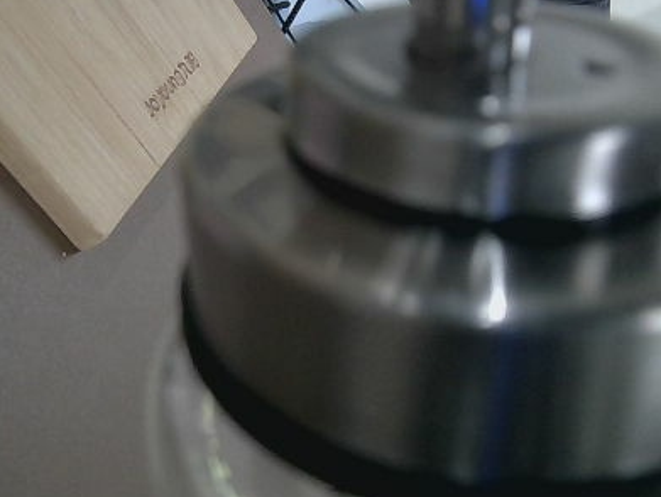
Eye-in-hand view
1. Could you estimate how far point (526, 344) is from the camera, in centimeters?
Approximately 29.2 centimeters.
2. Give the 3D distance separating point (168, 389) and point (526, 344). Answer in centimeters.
Approximately 16.6 centimeters.
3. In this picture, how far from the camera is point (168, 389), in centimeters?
Approximately 36.1 centimeters.
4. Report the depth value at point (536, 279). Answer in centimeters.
Approximately 31.6 centimeters.
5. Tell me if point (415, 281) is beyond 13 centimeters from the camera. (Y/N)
Y.
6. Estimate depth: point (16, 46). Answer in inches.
Approximately 13.3 inches.
